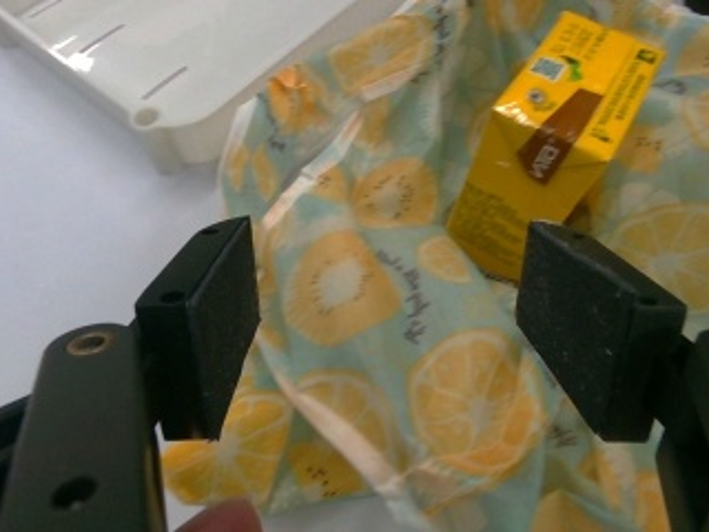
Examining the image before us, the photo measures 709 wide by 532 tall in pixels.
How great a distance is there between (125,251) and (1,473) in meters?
0.198

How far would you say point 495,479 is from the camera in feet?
0.390

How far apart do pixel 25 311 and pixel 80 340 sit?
7.78 inches

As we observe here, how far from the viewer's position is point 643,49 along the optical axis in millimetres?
168

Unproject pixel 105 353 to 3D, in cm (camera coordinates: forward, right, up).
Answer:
(7.1, -3.7, -1.3)

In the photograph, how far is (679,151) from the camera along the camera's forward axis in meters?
0.196

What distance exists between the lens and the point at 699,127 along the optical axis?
0.194m

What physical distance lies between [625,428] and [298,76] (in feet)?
0.719

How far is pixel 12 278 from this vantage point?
241 mm

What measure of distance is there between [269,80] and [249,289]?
18.3cm

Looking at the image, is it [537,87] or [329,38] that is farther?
[329,38]

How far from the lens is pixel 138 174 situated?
27.1 cm

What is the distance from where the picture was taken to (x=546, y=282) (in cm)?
10.0

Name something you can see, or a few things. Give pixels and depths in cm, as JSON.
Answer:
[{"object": "cloth", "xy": [364, 333], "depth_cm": 15.2}, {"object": "carton", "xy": [552, 134], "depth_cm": 14.9}]

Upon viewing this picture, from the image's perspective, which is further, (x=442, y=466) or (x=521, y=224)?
(x=521, y=224)

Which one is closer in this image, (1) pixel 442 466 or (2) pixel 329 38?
(1) pixel 442 466

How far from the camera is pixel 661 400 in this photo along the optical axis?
0.254 feet

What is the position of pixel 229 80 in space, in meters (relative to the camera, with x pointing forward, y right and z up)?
(0.301, -0.078, 0.116)
